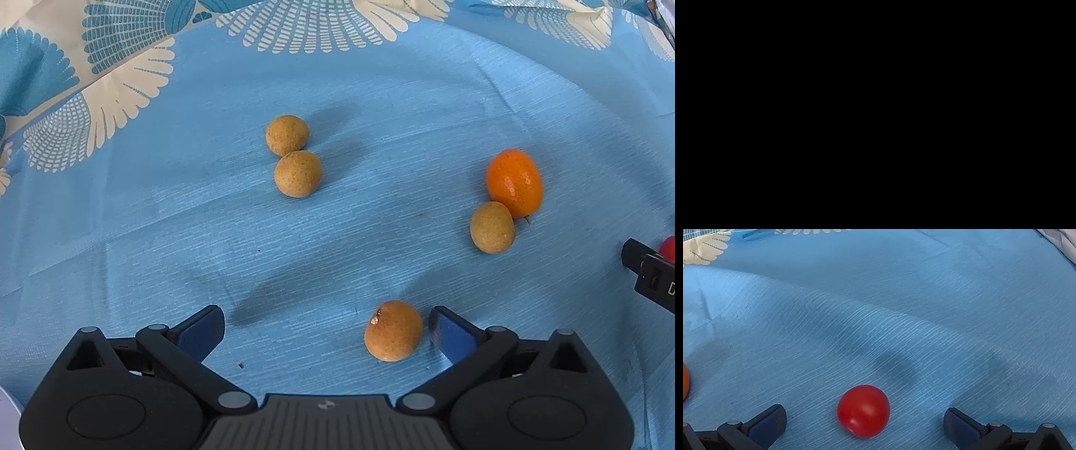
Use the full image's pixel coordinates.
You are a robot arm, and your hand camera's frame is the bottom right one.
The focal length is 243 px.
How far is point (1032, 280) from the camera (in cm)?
25.5
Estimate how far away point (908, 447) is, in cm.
13.3
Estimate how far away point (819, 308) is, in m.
0.17
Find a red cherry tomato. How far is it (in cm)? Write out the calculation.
Position in the image: (863, 411)
Opposite edges: (849, 433), (879, 388)
Apparent size = sqrt((879 - 849)**2 + (433 - 388)**2) = 54 px
Physical size ~ 3.0 cm
Distance = focal length * physical size / apparent size = 243 * 3.0 / 54 = 13.5 cm
